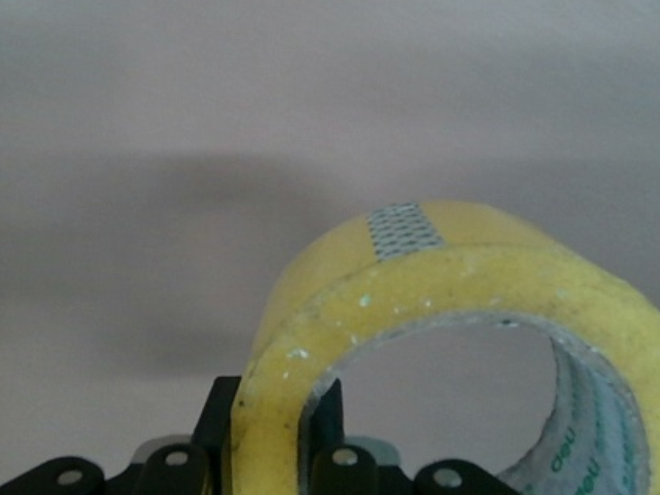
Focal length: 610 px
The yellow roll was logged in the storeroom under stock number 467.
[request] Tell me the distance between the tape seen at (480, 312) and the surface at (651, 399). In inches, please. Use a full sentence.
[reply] A string stretched from the tape seen at (480, 312) to the surface at (651, 399) would measure 1.7 in.
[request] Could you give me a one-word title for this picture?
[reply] Tape
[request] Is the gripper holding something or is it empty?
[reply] The gripper is holding the rim of the yellow roll between its black jaws.
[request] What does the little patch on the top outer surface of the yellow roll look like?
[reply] It is a pale grey patch covered in a repeating pattern of small dark marks.
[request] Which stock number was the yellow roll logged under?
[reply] Stock number 467
